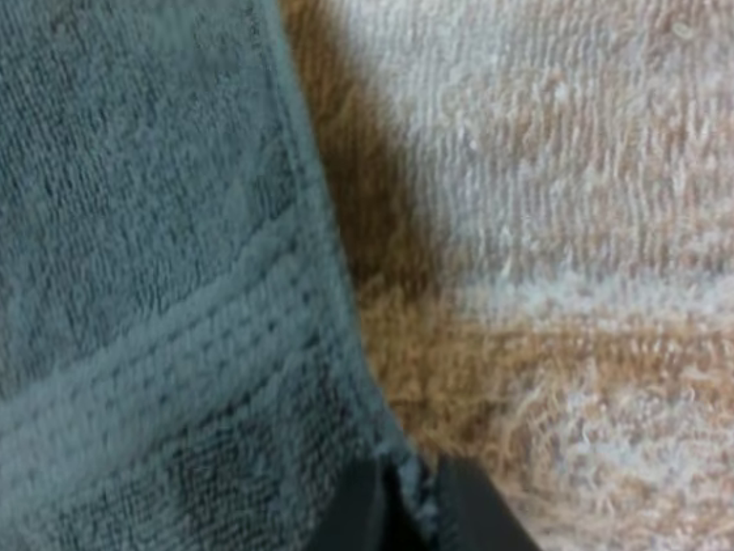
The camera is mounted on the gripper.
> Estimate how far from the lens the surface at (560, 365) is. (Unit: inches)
6.6
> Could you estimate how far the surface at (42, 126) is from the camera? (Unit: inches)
6.3
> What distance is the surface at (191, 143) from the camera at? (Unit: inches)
6.1
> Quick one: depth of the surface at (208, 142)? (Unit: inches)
6.0
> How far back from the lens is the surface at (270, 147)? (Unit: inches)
5.8
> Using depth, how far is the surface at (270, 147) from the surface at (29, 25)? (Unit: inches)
2.2
